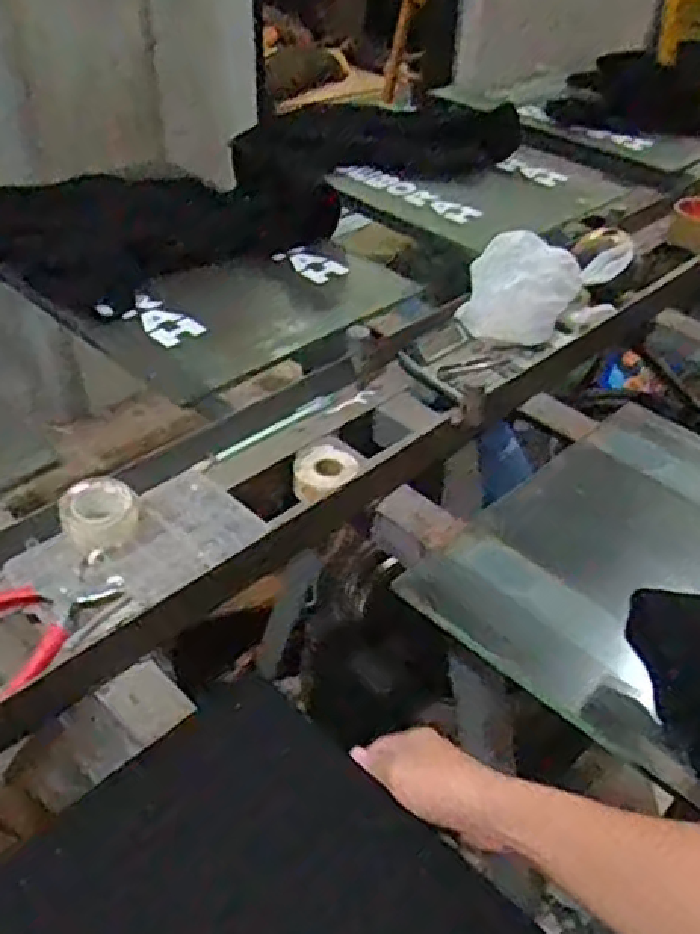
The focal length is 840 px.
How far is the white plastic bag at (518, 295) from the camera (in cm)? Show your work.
Opposite edges: (538, 235), (482, 340)
Physical size ≈ 14.5 cm
Apparent size = sqrt((538 - 482)^2 + (340 - 235)^2) = 119 px
Distance from the camera = focal length * physical size / apparent size = 840 * 14.5 / 119 = 102.4 cm
